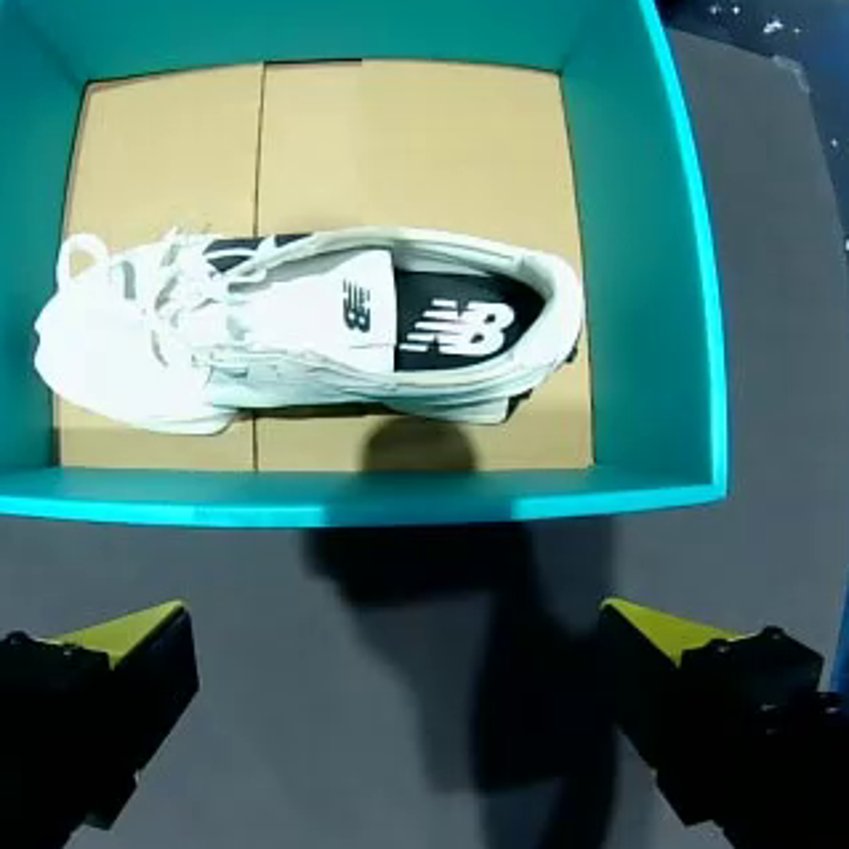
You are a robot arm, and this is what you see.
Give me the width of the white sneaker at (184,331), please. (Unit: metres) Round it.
Just about 0.08 metres.
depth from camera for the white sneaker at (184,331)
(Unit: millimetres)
238 millimetres from the camera.
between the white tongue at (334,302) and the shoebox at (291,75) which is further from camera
The shoebox is farther.
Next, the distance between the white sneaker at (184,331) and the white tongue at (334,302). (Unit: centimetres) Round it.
I'd say 7 centimetres.
